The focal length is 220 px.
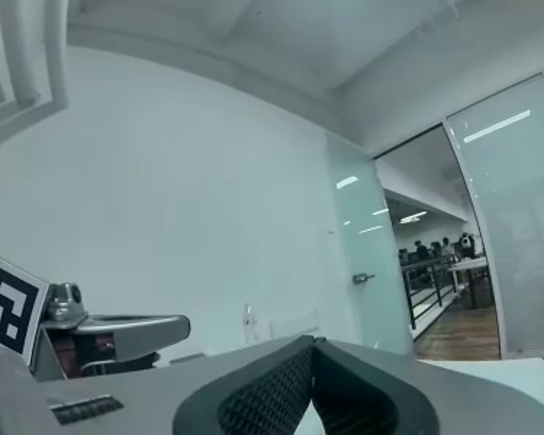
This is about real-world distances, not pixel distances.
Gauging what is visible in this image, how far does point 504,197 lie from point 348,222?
1318 mm

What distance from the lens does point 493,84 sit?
1.170 meters

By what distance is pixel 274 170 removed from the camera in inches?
59.70

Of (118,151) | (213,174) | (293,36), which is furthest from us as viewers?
(293,36)

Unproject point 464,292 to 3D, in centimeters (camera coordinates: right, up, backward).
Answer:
(378.3, -151.3, -320.2)

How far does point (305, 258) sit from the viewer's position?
142.0 cm

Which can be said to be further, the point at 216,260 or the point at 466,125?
the point at 466,125

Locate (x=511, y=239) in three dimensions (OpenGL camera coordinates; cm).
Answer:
(179.2, -16.2, -106.6)

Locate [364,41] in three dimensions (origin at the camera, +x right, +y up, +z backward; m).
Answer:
(0.904, 1.918, -1.861)

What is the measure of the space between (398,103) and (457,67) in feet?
2.430

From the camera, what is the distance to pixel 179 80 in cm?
133.4

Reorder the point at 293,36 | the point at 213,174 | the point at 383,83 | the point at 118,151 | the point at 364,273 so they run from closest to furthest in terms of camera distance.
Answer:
the point at 118,151
the point at 213,174
the point at 364,273
the point at 293,36
the point at 383,83

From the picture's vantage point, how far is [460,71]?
4.660 ft

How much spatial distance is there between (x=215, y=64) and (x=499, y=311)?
10.326 ft

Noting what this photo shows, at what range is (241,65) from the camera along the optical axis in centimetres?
191.1

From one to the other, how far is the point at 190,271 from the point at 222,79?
5.244 feet

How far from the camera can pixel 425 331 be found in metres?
2.228

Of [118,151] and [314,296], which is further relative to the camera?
[314,296]

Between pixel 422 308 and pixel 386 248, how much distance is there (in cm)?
188.1

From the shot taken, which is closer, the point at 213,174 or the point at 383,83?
the point at 213,174

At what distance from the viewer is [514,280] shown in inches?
39.62

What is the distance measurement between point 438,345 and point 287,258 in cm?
210.9

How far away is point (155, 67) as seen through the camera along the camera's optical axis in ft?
4.160
